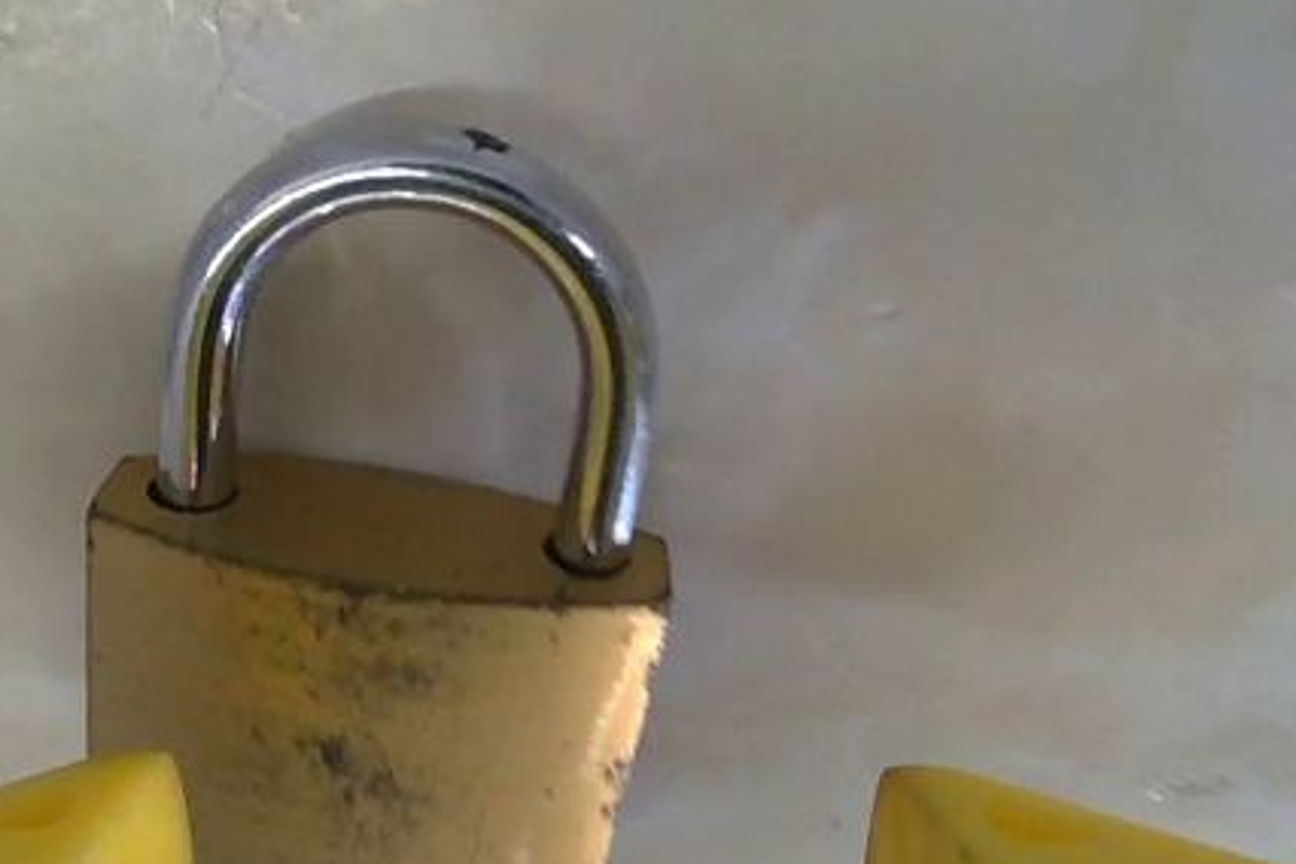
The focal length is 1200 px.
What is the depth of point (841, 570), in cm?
10.9
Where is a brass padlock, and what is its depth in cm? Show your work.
Position in the image: (387, 670)
Opposite edges: (89, 523), (634, 523)
Apparent size = 634 − 89 = 545 px
Actual size ≈ 4.4 cm
Distance = focal length × actual size ÷ apparent size = 1200 × 4.4 ÷ 545 = 9.7 cm
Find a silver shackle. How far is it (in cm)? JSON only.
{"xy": [366, 159], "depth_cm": 9.0}
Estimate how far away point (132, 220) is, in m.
0.099
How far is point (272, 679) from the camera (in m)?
0.097
